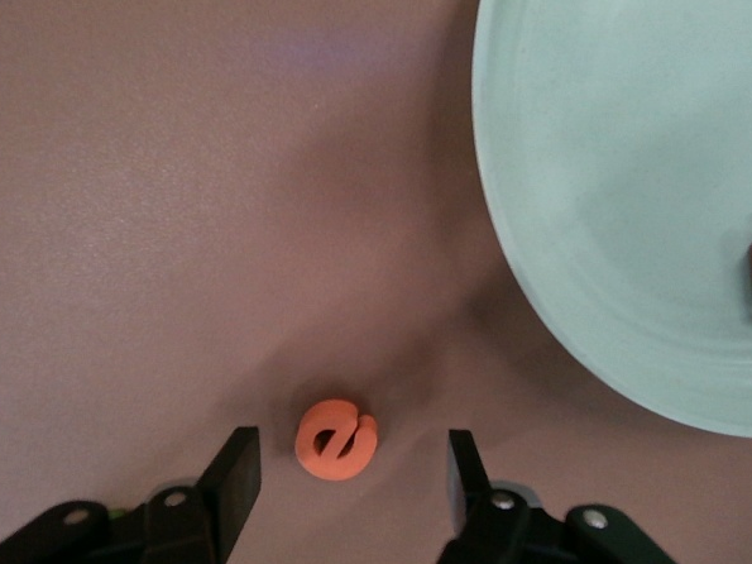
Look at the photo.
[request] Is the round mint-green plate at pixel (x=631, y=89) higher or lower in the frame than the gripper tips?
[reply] higher
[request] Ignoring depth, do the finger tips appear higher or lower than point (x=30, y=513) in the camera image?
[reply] higher
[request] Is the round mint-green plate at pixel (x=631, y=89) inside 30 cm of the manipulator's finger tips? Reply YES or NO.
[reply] YES
